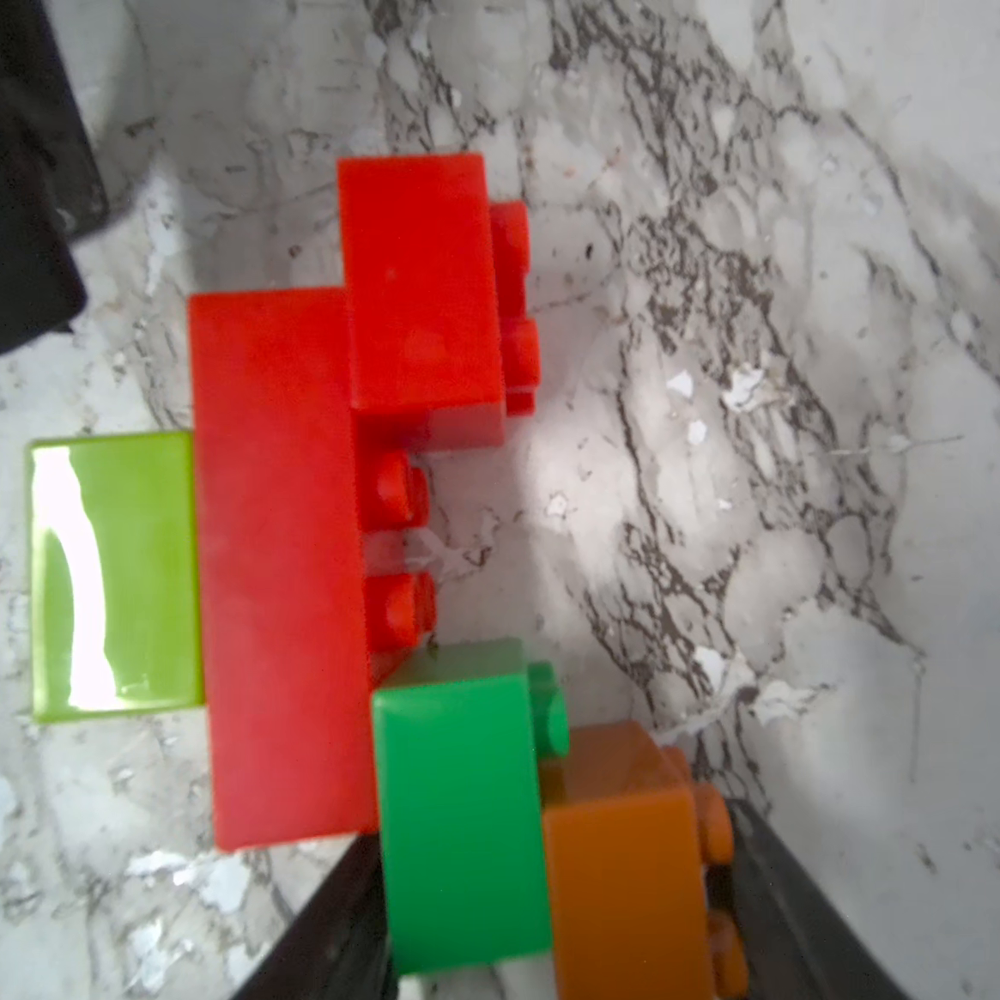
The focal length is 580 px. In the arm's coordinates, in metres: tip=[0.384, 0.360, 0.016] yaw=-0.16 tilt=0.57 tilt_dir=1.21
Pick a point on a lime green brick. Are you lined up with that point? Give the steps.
Lime green brick: at (115, 572)
Going straight down, the gripper lands at: (554, 841)
Offset right in the image ≈ -0.058 m
Offset up in the image ≈ 0.040 m
Image right, in the arm's axes = (cos(yaw), sin(yaw)) = (cos(-0.16), sin(-0.16)) = (0.987, -0.159)
Image up, in the arm's axes = (-sin(yaw), cos(yaw)) = (0.159, 0.987)
Move = offset right * image right + offset up * image up = -0.058 * (0.987, -0.159) + 0.040 * (0.159, 0.987) = (-0.051, 0.049) m
Goal = tip + move = (0.384, 0.360) + (-0.051, 0.049) = (0.333, 0.409) m
Length of the move = sqrt((-0.051)^2 + 0.049^2) = 0.071 m
Lined up (within 0.02 m)? 0.071 >= 0.02, so no
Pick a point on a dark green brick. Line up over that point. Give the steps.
Dark green brick: at (463, 821)
Going straight down, the gripper lands at: (554, 841)
Offset right in the image ≈ -0.014 m
Offset up in the image ≈ 0.013 m
Image right, in the arm's axes = (cos(yaw), sin(yaw)) = (cos(-0.16), sin(-0.16)) = (0.987, -0.159)
Image up, in the arm's axes = (-sin(yaw), cos(yaw)) = (0.159, 0.987)
Move = offset right * image right + offset up * image up = -0.014 * (0.987, -0.159) + 0.013 * (0.159, 0.987) = (-0.012, 0.015) m
Goal = tip + move = (0.384, 0.360) + (-0.012, 0.015) = (0.372, 0.375) m
Length of the move = sqrt((-0.012)^2 + 0.015^2) = 0.019 m
Lined up to begin with (within 0.02 m)? 0.019 < 0.02, so yes
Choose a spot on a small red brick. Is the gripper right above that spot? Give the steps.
Small red brick: at (419, 285)
Going straight down, the gripper lands at: (554, 841)
Offset right in the image ≈ -0.021 m
Offset up in the image ≈ 0.076 m
Image right, in the arm's axes = (cos(yaw), sin(yaw)) = (cos(-0.16), sin(-0.16)) = (0.987, -0.159)
Image up, in the arm's axes = (-sin(yaw), cos(yaw)) = (0.159, 0.987)
Move = offset right * image right + offset up * image up = -0.021 * (0.987, -0.159) + 0.076 * (0.159, 0.987) = (-0.009, 0.078) m
Goal = tip + move = (0.384, 0.360) + (-0.009, 0.078) = (0.375, 0.438) m
Length of the move = sqrt((-0.009)^2 + 0.078^2) = 0.079 m
Lined up (within 0.02 m)? 0.079 >= 0.02, so no
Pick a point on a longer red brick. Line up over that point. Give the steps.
Longer red brick: at (280, 572)
Going straight down, the gripper lands at: (554, 841)
Offset right in the image ≈ -0.037 m
Offset up in the image ≈ 0.041 m
Image right, in the arm's axes = (cos(yaw), sin(yaw)) = (cos(-0.16), sin(-0.16)) = (0.987, -0.159)
Image up, in the arm's axes = (-sin(yaw), cos(yaw)) = (0.159, 0.987)
Move = offset right * image right + offset up * image up = -0.037 * (0.987, -0.159) + 0.041 * (0.159, 0.987) = (-0.030, 0.046) m
Goal = tip + move = (0.384, 0.360) + (-0.030, 0.046) = (0.354, 0.406) m
Length of the move = sqrt((-0.030)^2 + 0.046^2) = 0.055 m
Lined up to begin with (within 0.02 m)? 0.055 >= 0.02, so no
